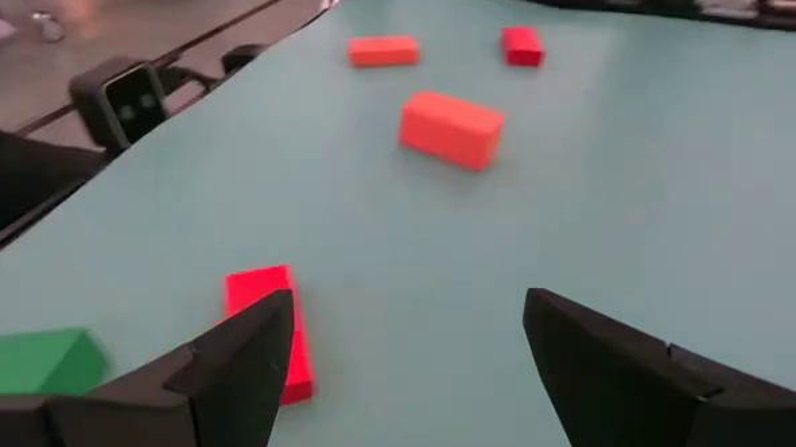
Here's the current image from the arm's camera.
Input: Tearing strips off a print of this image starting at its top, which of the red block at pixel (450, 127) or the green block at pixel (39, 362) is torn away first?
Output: the red block
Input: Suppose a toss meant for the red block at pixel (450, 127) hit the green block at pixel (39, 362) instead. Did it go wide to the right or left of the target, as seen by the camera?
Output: left
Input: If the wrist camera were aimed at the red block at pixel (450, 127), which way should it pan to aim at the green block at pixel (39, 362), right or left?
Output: left
